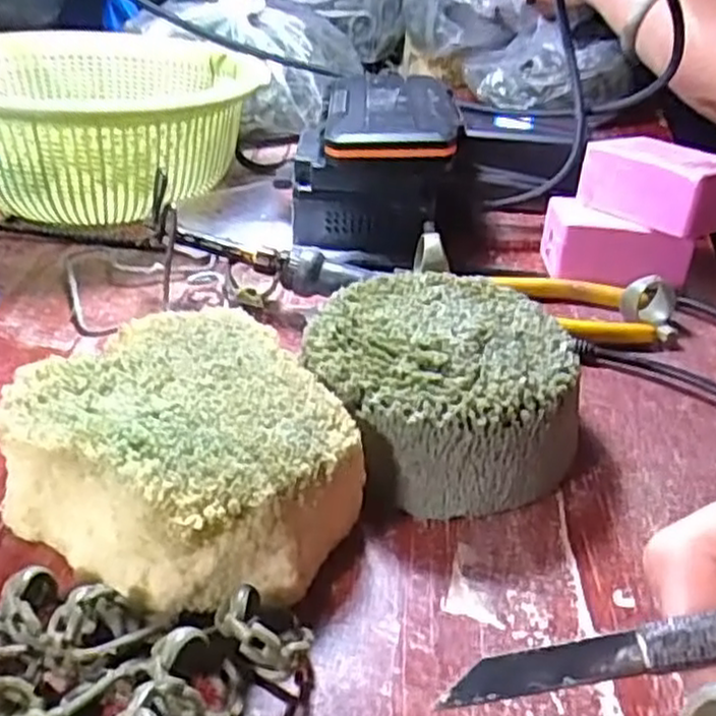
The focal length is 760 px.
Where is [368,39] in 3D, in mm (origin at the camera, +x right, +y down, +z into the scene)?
(10, -288, 687)

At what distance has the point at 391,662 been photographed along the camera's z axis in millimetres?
220

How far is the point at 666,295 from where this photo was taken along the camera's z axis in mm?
372

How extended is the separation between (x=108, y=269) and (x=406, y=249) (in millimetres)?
162

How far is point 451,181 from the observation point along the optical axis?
0.419 m

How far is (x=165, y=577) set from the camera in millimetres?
218

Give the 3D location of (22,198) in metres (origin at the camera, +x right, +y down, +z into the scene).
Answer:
(-0.179, -0.085, 0.406)

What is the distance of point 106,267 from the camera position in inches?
15.79

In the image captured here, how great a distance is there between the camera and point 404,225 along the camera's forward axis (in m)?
0.417

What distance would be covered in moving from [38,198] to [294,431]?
247 mm

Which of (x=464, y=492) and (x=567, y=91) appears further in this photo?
(x=567, y=91)

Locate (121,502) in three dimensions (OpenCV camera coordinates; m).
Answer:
(-0.069, 0.043, 0.223)

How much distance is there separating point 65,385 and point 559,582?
0.575ft

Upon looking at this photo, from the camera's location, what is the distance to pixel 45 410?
0.243m

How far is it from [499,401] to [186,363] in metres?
0.109

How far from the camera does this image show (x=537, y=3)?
601 mm

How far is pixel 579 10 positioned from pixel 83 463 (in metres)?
0.554

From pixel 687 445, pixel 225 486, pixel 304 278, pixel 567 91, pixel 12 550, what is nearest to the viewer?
pixel 225 486

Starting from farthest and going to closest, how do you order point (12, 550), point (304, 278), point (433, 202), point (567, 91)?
point (567, 91), point (433, 202), point (304, 278), point (12, 550)

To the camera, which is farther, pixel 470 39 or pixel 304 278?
pixel 470 39

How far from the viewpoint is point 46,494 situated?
23.8 centimetres

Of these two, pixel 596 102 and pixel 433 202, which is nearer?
pixel 433 202

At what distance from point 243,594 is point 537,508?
11.1 cm
